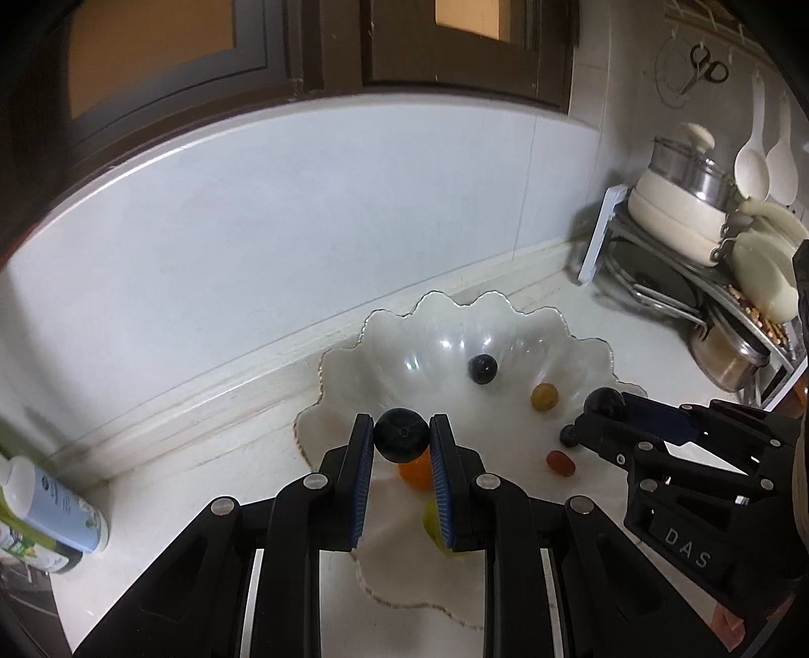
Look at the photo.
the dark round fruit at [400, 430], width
about 2.2 cm
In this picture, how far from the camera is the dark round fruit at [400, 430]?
about 11.7 cm
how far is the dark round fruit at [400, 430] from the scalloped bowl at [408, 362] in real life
about 17.5 cm
